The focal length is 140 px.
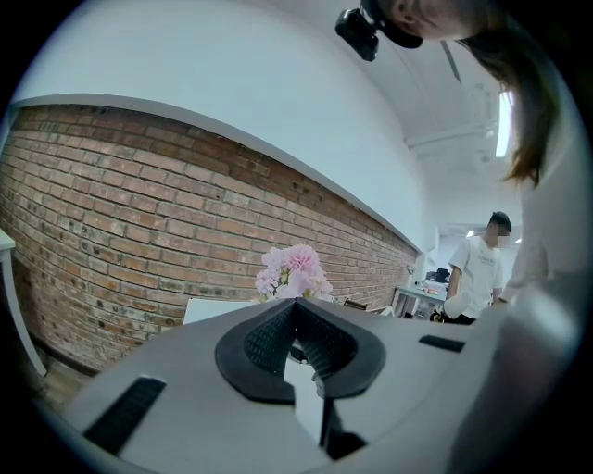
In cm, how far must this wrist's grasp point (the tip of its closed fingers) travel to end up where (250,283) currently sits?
58.2

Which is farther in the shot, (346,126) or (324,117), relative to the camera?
(346,126)

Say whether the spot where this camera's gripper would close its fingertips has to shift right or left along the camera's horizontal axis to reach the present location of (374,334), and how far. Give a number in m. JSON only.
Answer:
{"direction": "right", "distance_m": 0.032}

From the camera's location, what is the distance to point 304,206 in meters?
0.757

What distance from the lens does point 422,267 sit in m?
2.354

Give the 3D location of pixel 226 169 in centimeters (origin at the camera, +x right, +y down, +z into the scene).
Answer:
(-29.3, -27.4, 52.7)

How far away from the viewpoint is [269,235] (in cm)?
65.6

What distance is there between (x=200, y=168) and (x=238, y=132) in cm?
20.7

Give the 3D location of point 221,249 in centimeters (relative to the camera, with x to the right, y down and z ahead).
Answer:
(-30.8, 6.3, 54.4)

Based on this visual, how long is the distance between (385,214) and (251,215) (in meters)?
1.053

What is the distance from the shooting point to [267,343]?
73mm

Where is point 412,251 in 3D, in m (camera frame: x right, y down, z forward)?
(2.228, 0.324, 2.204)

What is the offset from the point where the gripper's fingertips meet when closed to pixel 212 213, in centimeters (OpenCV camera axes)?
(-34.4, -13.9, 40.5)

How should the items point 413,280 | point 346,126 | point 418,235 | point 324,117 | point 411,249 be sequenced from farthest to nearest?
point 413,280, point 411,249, point 418,235, point 346,126, point 324,117

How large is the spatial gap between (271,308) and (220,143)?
674mm

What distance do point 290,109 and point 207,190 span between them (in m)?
0.512

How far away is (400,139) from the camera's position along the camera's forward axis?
1395mm

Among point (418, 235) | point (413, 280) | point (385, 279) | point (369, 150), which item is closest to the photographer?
point (369, 150)

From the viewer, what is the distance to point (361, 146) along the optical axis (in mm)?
824

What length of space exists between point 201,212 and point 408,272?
8.823 feet

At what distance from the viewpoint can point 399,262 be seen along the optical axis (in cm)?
174.5

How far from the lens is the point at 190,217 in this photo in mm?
469

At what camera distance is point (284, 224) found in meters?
0.699

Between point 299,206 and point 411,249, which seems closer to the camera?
point 299,206

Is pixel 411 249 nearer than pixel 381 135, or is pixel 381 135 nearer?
pixel 381 135

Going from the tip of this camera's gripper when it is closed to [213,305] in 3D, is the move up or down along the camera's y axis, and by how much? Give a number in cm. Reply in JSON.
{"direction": "down", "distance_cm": 23.8}

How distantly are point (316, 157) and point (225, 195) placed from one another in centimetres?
44.4
